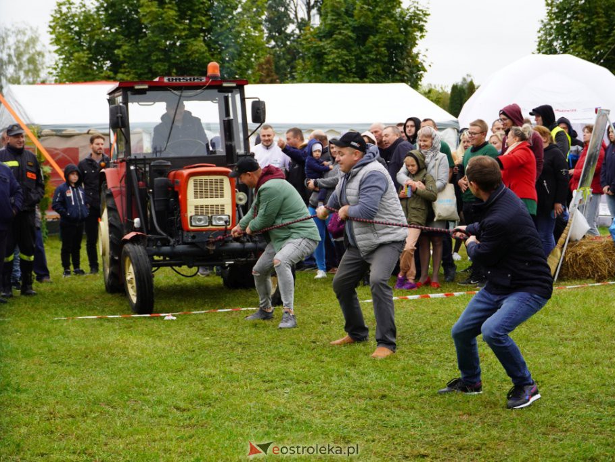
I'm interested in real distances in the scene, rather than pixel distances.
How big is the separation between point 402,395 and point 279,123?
13.6 m

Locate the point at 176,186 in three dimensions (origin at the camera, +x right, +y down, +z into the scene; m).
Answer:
(-1.50, -0.51, 8.94)

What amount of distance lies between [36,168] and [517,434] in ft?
25.6

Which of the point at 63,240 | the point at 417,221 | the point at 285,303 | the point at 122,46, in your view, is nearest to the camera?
the point at 285,303

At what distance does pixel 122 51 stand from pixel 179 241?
19646mm

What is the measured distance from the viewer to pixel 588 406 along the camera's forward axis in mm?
5004

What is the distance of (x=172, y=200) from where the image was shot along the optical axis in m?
9.01

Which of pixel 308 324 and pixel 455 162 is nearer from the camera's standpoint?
pixel 308 324

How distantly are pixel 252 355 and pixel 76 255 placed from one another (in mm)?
6639

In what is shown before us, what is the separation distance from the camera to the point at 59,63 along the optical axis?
30.5 meters

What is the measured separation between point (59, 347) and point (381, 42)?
22.9 meters

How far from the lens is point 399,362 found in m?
6.27

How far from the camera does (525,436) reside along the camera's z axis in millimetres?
4473

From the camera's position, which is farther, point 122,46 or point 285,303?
point 122,46

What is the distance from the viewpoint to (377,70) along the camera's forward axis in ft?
92.6

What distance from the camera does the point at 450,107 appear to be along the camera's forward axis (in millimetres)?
47276

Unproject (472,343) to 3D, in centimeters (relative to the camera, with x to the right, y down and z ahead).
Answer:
(110, 75, 524)

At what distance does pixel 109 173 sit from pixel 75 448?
601 cm

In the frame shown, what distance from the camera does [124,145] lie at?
367 inches

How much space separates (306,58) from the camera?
30.8 metres

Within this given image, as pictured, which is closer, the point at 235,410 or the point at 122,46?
the point at 235,410

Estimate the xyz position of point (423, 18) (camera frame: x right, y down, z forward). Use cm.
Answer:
(416, -762, 2818)

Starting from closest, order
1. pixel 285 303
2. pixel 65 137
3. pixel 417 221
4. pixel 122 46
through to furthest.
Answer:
pixel 285 303
pixel 417 221
pixel 65 137
pixel 122 46
